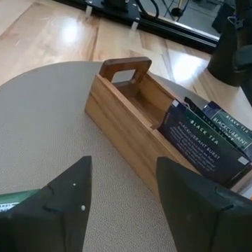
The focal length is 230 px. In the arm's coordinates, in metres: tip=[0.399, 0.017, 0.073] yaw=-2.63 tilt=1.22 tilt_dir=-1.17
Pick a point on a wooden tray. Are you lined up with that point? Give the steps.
Wooden tray: pixel (130, 119)
Going straight down, the gripper lands at: (84, 237)
Offset right in the picture ≈ 0.026 m
Offset up in the picture ≈ 0.091 m
Picture right, in the arm's axes = (cos(yaw), sin(yaw)) = (cos(-2.63), sin(-2.63)) = (-0.872, -0.490)
Picture up, in the arm's axes = (-sin(yaw), cos(yaw)) = (0.490, -0.872)
Move = offset right × picture right + offset up × picture up = 0.026 × (-0.872, -0.490) + 0.091 × (0.490, -0.872) = (0.022, -0.092) m
New position = tip + move = (0.399, 0.017) + (0.022, -0.092) = (0.421, -0.075) m
Distance to move = √(0.022² + (-0.092)²) = 0.095 m
Lined up (within 0.02 m)? 0.095 ≥ 0.02, so no
